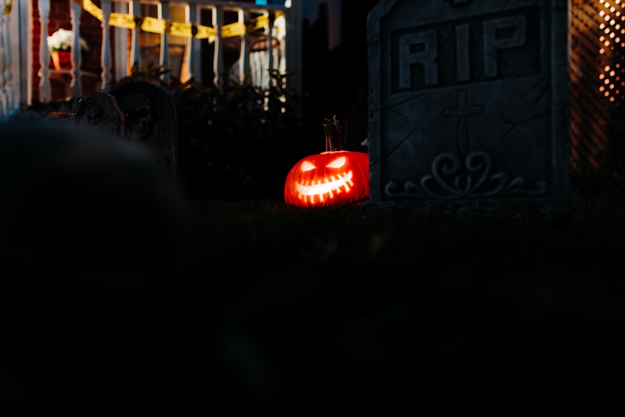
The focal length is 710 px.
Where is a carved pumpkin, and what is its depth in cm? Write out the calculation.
Location: (329, 175)
Endpoints: (286, 202), (364, 152)
Apparent size = √((364 − 286)² + (202 − 152)²) = 93 px
Real size ≈ 32.1 cm
Depth = focal length × real size ÷ apparent size = 710 × 32.1 ÷ 93 = 245.1 cm
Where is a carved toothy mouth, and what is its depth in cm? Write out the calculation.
Location: (325, 187)
Endpoints: (297, 195), (351, 180)
Apparent size = √((351 − 297)² + (195 − 180)²) = 56 px
Real size ≈ 19.2 cm
Depth = focal length × real size ÷ apparent size = 710 × 19.2 ÷ 56 = 243.4 cm
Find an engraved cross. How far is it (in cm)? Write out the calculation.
Location: (462, 119)
Endpoints: (462, 152), (464, 90)
Apparent size = √((464 − 462)² + (152 − 90)²) = 62 px
Real size ≈ 17.3 cm
Depth = focal length × real size ÷ apparent size = 710 × 17.3 ÷ 62 = 198.1 cm
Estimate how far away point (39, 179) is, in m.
1.21
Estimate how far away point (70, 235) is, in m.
1.21
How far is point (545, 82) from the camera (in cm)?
186.3
